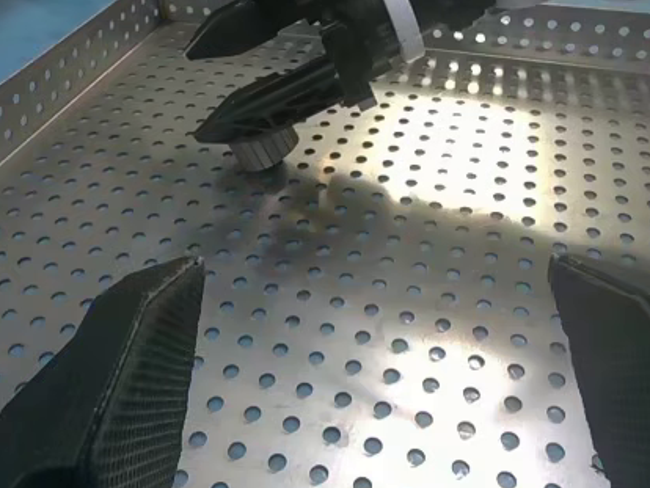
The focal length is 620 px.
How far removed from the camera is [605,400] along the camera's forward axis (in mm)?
88

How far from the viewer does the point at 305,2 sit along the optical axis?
273 millimetres

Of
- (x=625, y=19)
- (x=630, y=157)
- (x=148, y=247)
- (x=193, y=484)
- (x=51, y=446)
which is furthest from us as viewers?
(x=625, y=19)

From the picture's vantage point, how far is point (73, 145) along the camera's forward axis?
359 mm

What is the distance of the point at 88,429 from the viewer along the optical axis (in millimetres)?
62

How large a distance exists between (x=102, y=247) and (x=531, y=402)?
20.1 cm

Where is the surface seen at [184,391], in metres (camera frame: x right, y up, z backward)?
(-0.021, -0.022, -0.093)

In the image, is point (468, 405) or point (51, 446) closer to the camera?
point (51, 446)

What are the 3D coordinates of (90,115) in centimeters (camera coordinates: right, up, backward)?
(-14.7, 8.1, -38.2)

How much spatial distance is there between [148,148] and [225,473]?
0.679 ft

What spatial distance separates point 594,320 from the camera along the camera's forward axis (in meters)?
0.09

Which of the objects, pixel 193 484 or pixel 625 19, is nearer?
pixel 193 484

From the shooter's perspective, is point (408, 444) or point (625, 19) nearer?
point (408, 444)

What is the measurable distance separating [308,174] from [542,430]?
0.574ft

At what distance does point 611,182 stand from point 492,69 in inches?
5.02

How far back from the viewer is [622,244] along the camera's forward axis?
0.944ft

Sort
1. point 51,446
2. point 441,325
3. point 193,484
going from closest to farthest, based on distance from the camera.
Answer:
point 51,446
point 193,484
point 441,325

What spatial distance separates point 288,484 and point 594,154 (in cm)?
24.3

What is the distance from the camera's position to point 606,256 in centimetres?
28.2

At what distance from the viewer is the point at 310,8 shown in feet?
0.90

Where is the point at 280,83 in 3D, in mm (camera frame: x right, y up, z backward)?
(-22, 78, -298)

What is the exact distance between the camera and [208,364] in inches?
9.57

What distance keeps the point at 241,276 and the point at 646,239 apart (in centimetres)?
18.8
